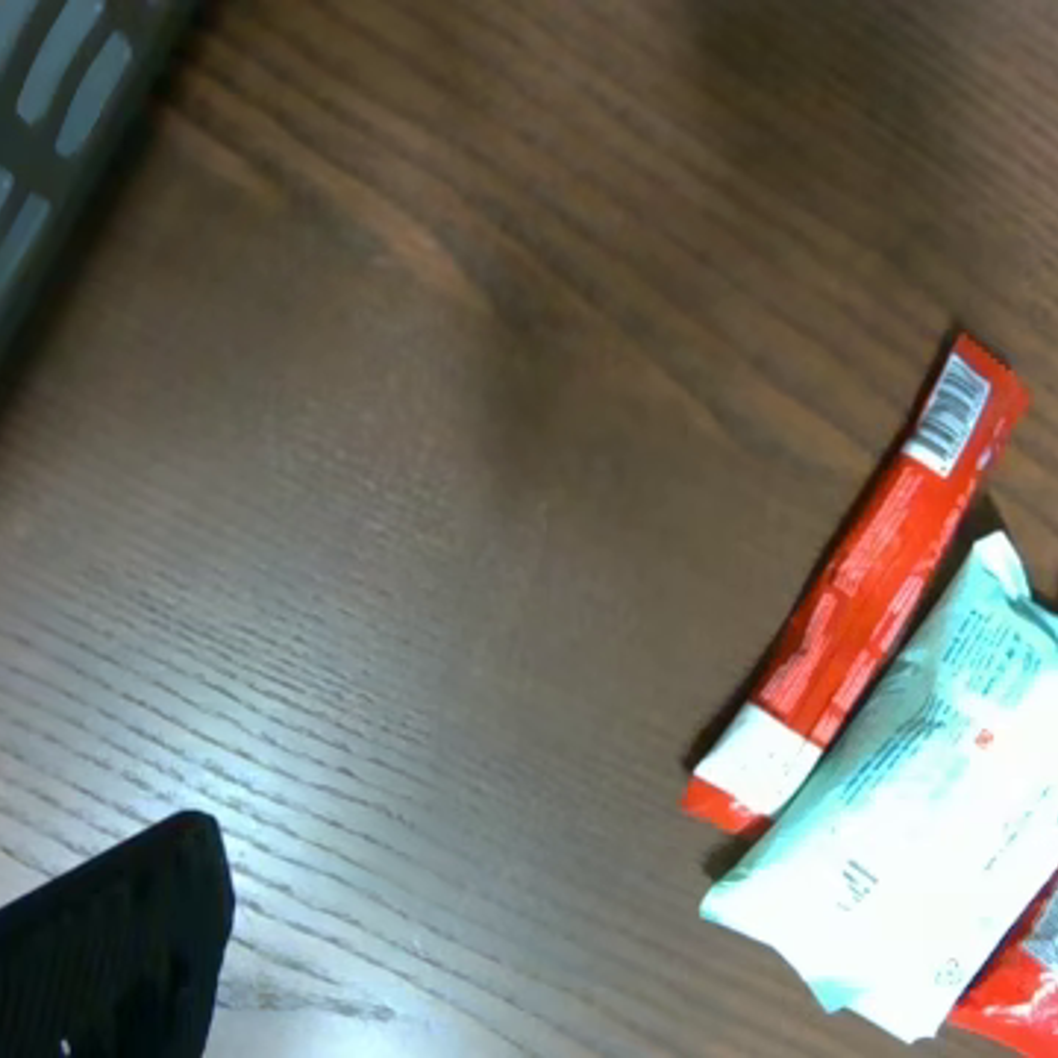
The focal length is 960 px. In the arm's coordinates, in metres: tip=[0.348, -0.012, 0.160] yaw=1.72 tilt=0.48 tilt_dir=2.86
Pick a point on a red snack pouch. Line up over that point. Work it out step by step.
Red snack pouch: at (859, 603)
Going straight down, the gripper lands at: (509, 642)
Error right in the picture ≈ 0.097 m
Error up in the picture ≈ 0.011 m
Picture right, in the arm's axes = (cos(yaw), sin(yaw)) = (cos(1.72), sin(1.72)) = (-0.149, 0.989)
Picture up, in the arm's axes = (-sin(yaw), cos(yaw)) = (-0.989, -0.149)
Move = error right · picture right + error up · picture up = 0.097 · (-0.149, 0.989) + 0.011 · (-0.989, -0.149) = (-0.025, 0.094) m
New position = tip + move = (0.348, -0.012) + (-0.025, 0.094) = (0.323, 0.082) m
Length of the move = √((-0.025)² + 0.094²) = 0.097 m
Already lined up (within 0.02 m)? 0.097 ≥ 0.02, so no
